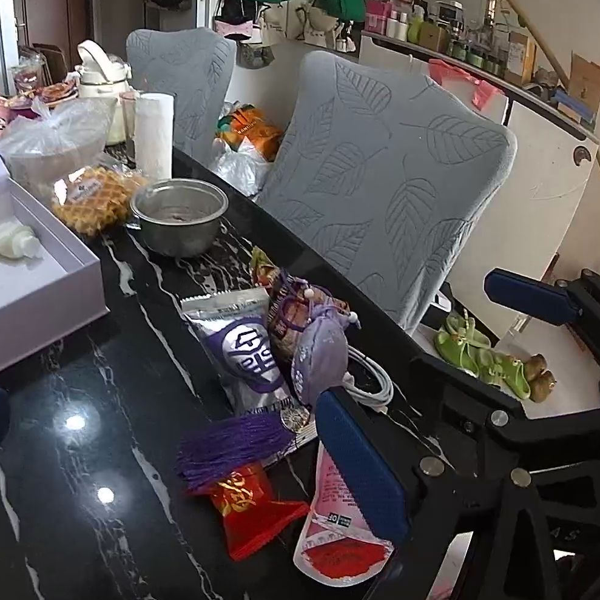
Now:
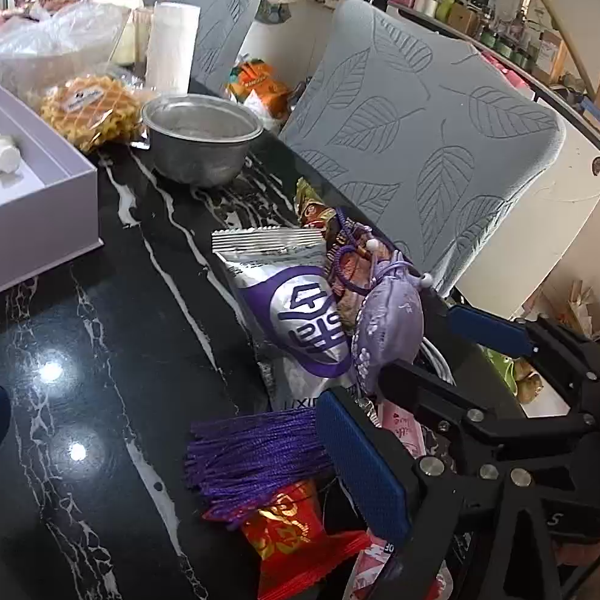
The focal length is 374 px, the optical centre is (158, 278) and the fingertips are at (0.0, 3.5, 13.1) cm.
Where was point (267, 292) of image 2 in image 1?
[219, 338]
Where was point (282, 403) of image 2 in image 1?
[239, 414]
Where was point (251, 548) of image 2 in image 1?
[216, 510]
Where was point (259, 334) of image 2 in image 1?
[219, 368]
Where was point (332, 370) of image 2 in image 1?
[268, 388]
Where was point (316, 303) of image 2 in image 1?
[254, 342]
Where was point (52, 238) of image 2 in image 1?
[71, 311]
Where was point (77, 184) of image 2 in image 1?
[87, 270]
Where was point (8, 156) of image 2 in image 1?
[30, 244]
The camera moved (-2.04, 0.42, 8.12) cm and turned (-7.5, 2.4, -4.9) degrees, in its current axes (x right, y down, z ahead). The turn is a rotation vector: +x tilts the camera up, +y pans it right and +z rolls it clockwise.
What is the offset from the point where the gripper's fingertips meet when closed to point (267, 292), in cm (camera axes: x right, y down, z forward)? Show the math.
In image 1: (219, 338)
Lens distortion: small
With the camera's turn undone = (219, 338) rotated by (7.5, -2.4, 4.9) degrees = (199, 293)
Parallax in x = 199 - 267 = -68 px
Pixels from centre = 199 - 158 = 41 px
Depth = (focal length * move right - pixels from centre * move ahead) / parallax = (374 * (-2.04) - 41 * 8.12) / (-68) = (-762.96 - 332.92) / (-68) = -1095.88 / (-68) = 16.1 cm
Right of the camera ≈ 4.9 cm
Down from the camera ≈ 0.6 cm
Offset = (right, down, depth) - fingertips = (4.9, 0.6, 16.1) - (0.0, 3.5, 13.1) = (4.9, -2.9, 3.0) cm
Is that point where the fingertips would close? no
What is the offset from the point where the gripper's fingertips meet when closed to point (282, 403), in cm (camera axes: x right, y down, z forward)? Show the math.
In image 1: (239, 414)
Lens distortion: large, but it mostly cancels out here
With the camera's turn undone = (239, 414) rotated by (7.5, -2.4, 4.9) degrees = (211, 365)
Parallax in x = 211 - 282 = -71 px
Pixels from centre = 211 - 158 = 53 px
Depth = (focal length * move right - pixels from centre * move ahead) / parallax = (374 * (-2.04) - 53 * 8.12) / (-71) = (-762.96 - 430.36) / (-71) = -1193.32 / (-71) = 16.8 cm
Right of the camera ≈ 6.0 cm
Down from the camera ≈ 6.1 cm
Offset = (right, down, depth) - fingertips = (6.0, 6.1, 16.8) - (0.0, 3.5, 13.1) = (6.0, 2.6, 3.7) cm
Is that point where the fingertips would close? no
